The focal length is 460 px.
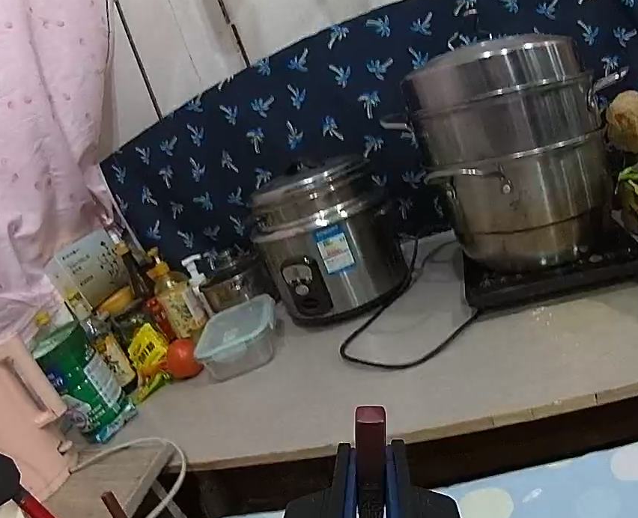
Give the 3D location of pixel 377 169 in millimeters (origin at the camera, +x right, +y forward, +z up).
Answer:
(124, 1001, 198)

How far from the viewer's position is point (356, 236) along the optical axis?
771 millimetres

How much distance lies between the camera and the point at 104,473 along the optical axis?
0.590 metres

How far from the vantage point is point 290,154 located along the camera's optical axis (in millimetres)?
1028

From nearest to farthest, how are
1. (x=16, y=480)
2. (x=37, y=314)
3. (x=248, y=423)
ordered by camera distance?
(x=16, y=480) → (x=248, y=423) → (x=37, y=314)

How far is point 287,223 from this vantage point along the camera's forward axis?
77.6 cm

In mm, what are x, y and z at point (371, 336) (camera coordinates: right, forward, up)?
(82, 723, -122)

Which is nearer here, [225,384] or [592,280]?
[592,280]

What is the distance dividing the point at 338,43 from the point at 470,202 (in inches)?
19.80

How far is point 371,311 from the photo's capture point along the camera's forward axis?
81.5 centimetres

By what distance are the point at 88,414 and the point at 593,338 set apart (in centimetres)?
81.4

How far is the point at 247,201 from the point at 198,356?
0.465 metres

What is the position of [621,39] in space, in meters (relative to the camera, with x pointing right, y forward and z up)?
(0.573, 0.712, 0.477)

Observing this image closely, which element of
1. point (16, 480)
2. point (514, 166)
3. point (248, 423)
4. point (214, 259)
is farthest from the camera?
point (214, 259)

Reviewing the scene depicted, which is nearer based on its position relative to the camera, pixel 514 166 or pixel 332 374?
pixel 514 166

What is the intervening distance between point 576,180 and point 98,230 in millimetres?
1111

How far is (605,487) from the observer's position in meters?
0.320

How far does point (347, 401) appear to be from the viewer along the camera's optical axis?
22.86 inches

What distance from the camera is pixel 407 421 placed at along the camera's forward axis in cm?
49.2

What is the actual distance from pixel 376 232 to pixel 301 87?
0.393 m

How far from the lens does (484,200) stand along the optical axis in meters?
0.599

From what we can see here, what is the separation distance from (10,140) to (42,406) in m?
0.629
